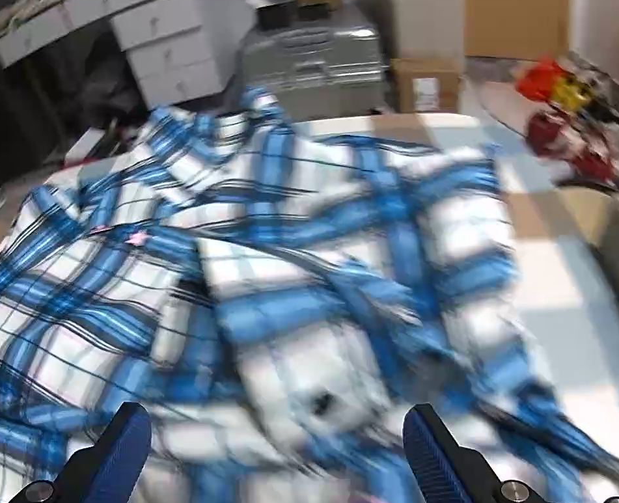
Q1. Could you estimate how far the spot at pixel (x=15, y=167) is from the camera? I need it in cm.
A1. It's about 148.9 cm away.

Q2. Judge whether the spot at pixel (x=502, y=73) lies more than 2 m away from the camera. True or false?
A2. false

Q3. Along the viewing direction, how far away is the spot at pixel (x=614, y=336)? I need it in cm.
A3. The spot at pixel (x=614, y=336) sits about 20.4 cm away.

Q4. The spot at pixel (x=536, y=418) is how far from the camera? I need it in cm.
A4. Somewhere near 15.4 cm.

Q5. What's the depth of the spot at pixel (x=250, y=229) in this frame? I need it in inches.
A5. I'd say 11.5 in.

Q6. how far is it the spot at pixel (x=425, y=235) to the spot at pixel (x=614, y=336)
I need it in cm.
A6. Close to 14.9 cm.

